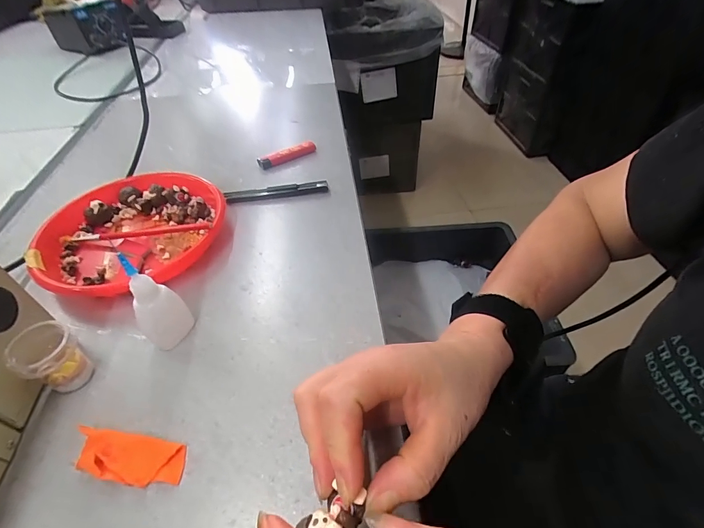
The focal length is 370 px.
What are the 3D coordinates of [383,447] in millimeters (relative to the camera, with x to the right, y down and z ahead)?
(21, 120, 239)

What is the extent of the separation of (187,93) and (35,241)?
95.4cm

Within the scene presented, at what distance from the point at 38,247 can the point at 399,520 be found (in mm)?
401

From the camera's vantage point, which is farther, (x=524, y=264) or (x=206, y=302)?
(x=206, y=302)

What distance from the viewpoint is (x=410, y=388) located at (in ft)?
0.631

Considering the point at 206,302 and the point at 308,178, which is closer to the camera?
the point at 206,302

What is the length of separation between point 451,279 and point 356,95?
999 mm

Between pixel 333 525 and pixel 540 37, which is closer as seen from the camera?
pixel 333 525

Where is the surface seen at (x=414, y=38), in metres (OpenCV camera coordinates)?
(0.246, -0.891, 1.448)

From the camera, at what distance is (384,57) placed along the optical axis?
4.889 ft

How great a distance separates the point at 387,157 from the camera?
1.705m

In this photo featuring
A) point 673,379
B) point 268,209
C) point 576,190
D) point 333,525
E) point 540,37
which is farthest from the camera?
point 540,37

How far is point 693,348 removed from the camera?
0.181 m

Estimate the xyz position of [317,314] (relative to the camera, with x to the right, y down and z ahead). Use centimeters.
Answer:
(-3.0, 4.4, 31.6)

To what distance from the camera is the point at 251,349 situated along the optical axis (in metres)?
0.293

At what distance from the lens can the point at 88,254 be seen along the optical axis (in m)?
0.381

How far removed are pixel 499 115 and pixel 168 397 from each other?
2561 mm

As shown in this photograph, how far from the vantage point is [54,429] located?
254mm

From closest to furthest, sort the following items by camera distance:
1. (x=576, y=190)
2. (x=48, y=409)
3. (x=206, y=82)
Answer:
(x=48, y=409)
(x=576, y=190)
(x=206, y=82)

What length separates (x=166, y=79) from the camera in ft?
3.721

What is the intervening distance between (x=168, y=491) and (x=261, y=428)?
0.206ft

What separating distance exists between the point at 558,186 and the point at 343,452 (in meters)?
2.205

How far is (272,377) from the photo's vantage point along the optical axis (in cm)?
27.4
